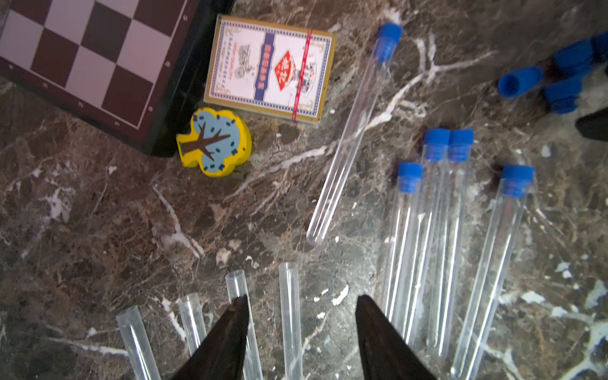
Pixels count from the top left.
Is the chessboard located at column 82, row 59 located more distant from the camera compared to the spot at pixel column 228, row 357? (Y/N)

Y

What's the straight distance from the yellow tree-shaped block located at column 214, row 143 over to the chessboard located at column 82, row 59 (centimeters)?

That's roughly 11.0 centimeters.

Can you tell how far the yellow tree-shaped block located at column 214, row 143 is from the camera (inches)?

Around 6.3 inches.

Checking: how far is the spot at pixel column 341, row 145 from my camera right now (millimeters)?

About 169 millimeters from the camera.

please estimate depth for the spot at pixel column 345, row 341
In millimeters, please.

That's 178 millimeters.

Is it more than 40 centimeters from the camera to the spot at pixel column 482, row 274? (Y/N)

N

